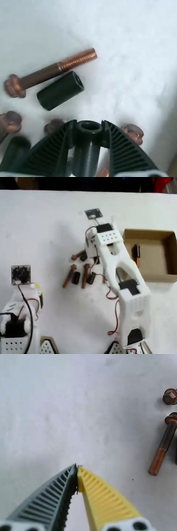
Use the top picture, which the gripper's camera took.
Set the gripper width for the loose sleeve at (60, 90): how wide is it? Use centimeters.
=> 1.7 cm
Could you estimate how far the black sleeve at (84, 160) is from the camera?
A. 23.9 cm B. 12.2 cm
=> B
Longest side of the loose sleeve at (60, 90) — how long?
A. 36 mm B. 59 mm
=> A
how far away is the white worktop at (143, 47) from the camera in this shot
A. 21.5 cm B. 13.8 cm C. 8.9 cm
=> B
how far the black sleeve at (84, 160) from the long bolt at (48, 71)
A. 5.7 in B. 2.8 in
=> B
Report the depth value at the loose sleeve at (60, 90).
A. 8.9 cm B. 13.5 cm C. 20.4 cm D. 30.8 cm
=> B
